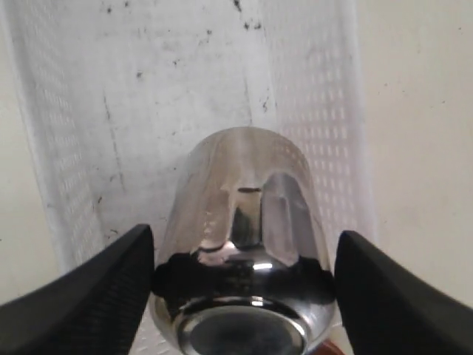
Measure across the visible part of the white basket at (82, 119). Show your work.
Actual size ~ 23.2 cm
Edge pixels: (28, 136), (361, 119)
Size in pixels = sqrt((361 - 28)**2 + (136 - 119)**2) = 333 px
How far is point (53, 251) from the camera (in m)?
0.227
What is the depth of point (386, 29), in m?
0.286
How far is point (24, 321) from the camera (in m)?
0.068
